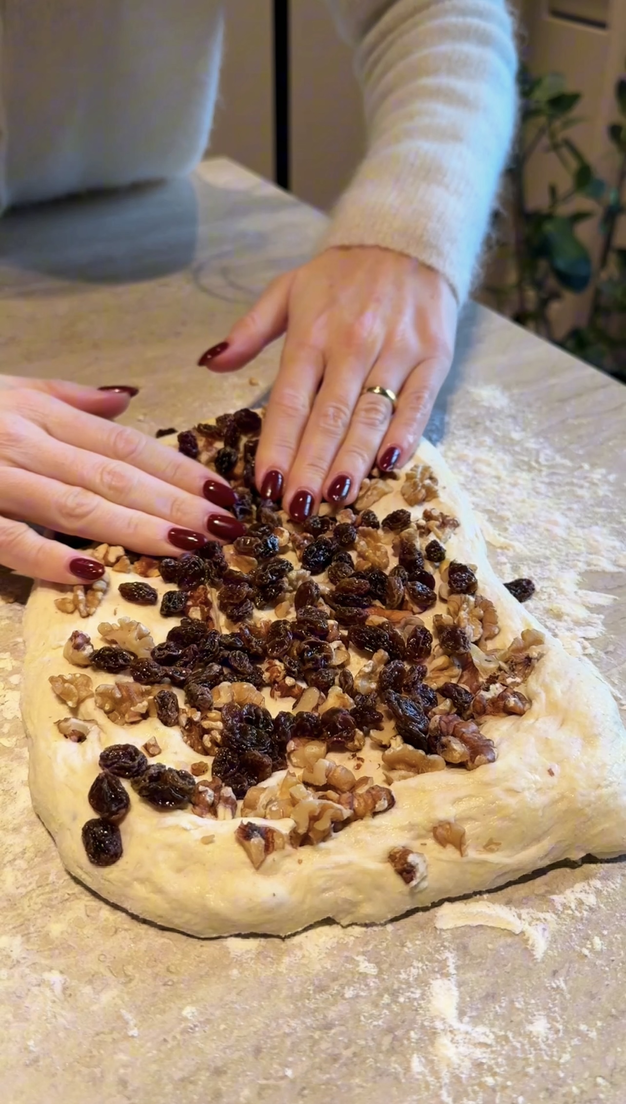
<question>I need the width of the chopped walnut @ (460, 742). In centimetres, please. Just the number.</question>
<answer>1.5</answer>
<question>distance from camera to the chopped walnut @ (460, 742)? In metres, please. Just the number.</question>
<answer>0.378</answer>
